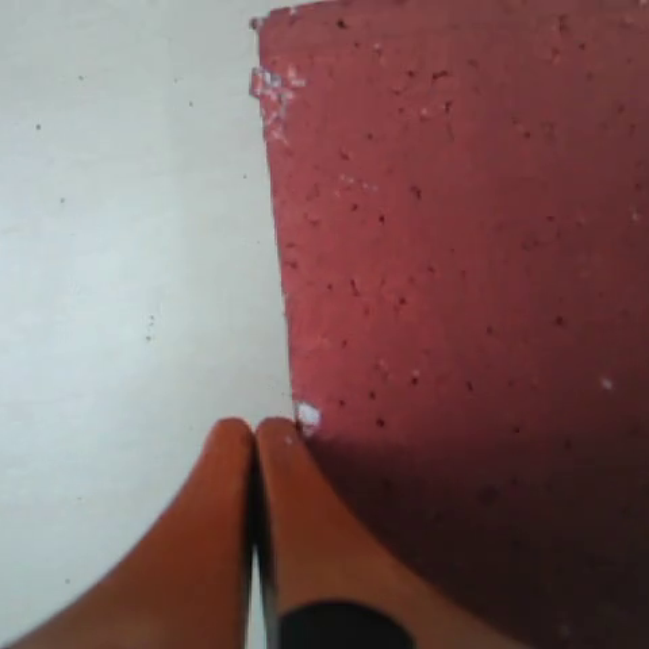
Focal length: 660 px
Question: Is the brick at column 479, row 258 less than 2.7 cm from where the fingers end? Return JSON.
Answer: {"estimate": false}

